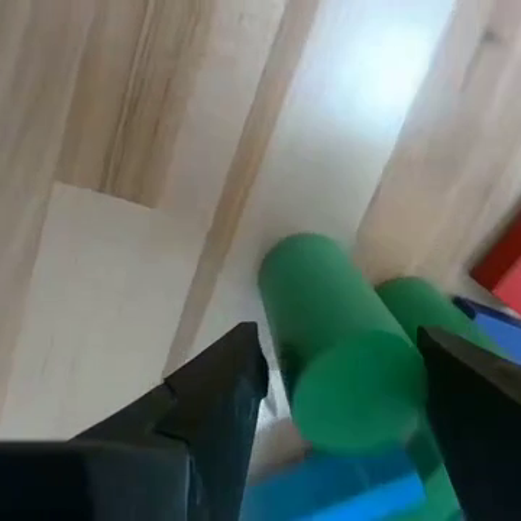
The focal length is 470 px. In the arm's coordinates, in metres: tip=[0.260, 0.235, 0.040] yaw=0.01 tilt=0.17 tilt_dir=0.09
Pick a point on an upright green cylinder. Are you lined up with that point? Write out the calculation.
Upright green cylinder: pixel (350, 379)
Spot straight below the gripper: (343, 342)
Offset right in the picture: about -0.003 m
Offset up in the picture: about 0.002 m
Picture right, in the arm's axes = (cos(yaw), sin(yaw)) = (cos(0.01), sin(0.01)) = (1.000, 0.010)
Picture up, in the arm's axes = (-sin(yaw), cos(yaw)) = (-0.010, 1.000)
Move = offset right * picture right + offset up * picture up = -0.003 * (1.000, 0.010) + 0.002 * (-0.010, 1.000) = (-0.003, 0.002) m
New position = tip + move = (0.260, 0.235) + (-0.003, 0.002) = (0.257, 0.237) m
Length of the move = sqrt((-0.003)^2 + 0.002^2) = 0.004 m
Lined up (within 0.02 m)? 0.004 < 0.02, so yes
